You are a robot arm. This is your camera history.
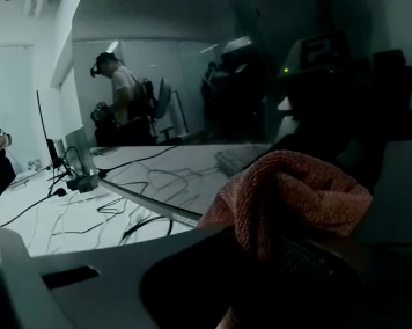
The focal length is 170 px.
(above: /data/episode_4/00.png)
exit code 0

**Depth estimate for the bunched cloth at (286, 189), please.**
About 8.5 cm

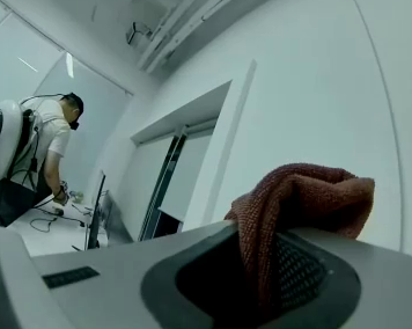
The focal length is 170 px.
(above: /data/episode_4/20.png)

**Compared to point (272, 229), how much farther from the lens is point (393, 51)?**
About 11.5 cm

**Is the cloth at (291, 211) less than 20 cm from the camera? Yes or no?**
Yes

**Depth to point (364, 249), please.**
About 5.5 cm

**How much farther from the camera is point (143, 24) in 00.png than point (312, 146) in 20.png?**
203.5 cm

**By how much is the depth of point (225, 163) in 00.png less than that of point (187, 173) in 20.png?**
61.8 cm

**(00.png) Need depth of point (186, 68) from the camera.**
About 289.6 cm

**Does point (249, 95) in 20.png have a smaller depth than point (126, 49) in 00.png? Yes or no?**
Yes

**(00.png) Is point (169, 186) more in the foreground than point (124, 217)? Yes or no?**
No

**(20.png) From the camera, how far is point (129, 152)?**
About 251.4 cm

